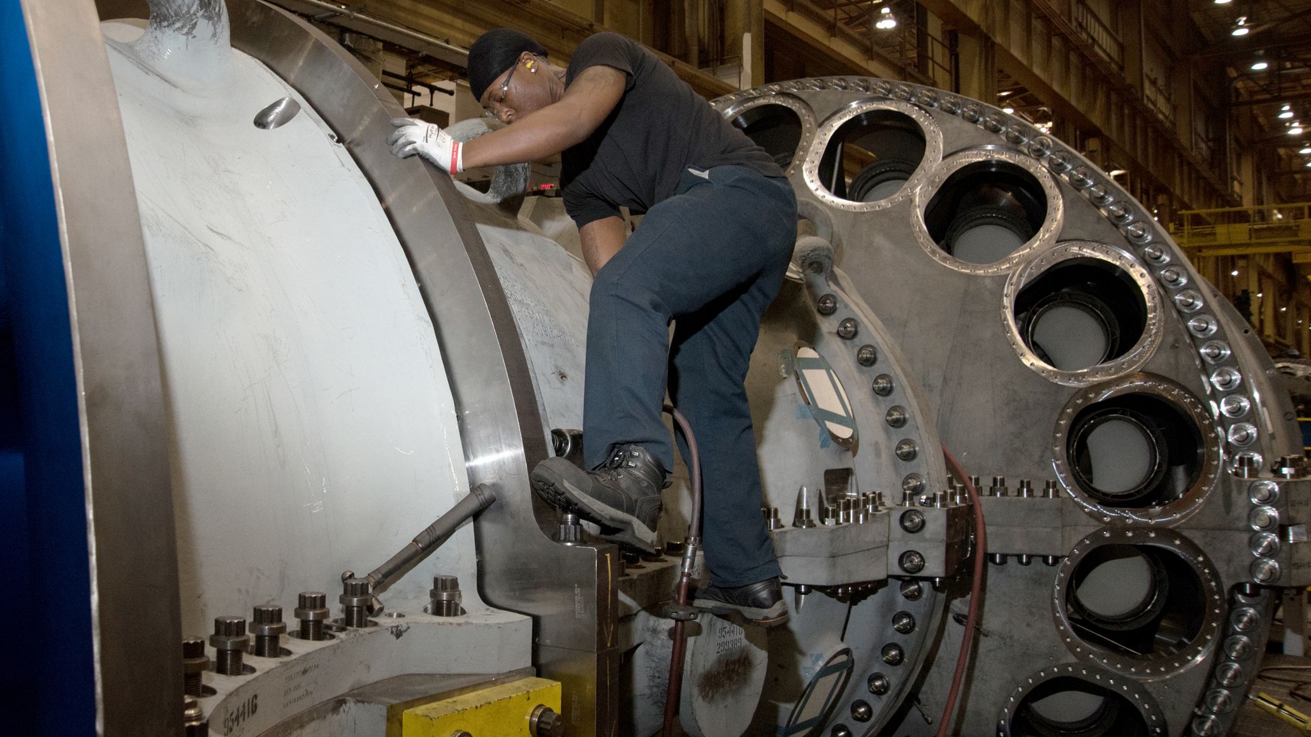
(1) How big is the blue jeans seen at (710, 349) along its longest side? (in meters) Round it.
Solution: 1.00m
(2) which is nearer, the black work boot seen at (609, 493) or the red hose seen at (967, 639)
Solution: the black work boot
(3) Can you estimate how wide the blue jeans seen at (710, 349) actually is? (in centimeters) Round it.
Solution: 40cm
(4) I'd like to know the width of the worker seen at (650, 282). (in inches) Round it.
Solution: 21in
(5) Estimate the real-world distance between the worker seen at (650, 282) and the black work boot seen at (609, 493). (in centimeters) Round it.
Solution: 58cm
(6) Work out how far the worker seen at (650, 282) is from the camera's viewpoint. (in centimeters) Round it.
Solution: 339cm
